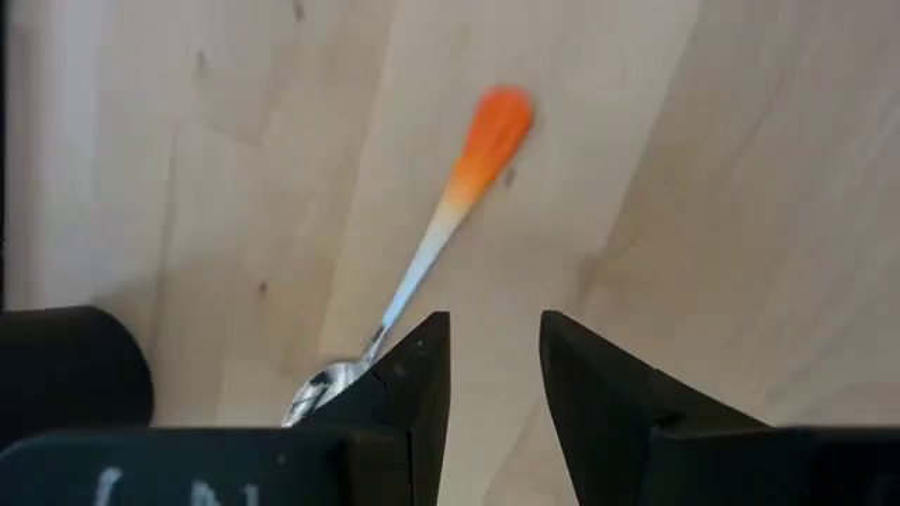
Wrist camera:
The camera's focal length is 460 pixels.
Q1. how far is the spoon away from the gripper tips
In cm, please. A rough figure will do. Reply in plain English.
A1. It measures 7cm.

